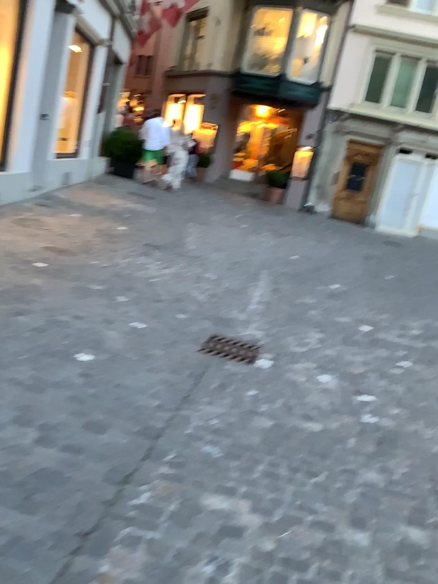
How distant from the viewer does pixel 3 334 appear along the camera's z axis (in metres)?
3.38

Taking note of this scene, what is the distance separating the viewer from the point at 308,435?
2971 millimetres

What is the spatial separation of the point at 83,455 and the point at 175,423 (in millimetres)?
561

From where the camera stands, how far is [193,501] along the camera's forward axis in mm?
2244

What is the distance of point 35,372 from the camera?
9.87 feet

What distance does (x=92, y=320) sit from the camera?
13.0 feet

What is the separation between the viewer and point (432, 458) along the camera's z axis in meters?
2.93

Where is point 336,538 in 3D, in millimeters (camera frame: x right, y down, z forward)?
(423, 887, 2156)

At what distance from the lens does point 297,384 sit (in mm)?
3679

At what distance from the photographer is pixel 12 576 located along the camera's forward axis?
1700 mm

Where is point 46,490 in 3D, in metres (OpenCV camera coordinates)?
(-0.60, 0.69, 2.12)

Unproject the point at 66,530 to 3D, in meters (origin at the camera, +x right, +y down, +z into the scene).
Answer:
(-0.48, 0.76, 1.94)

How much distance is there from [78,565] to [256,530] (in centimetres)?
64

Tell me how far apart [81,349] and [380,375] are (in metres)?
2.01

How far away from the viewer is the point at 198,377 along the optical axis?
3.45m
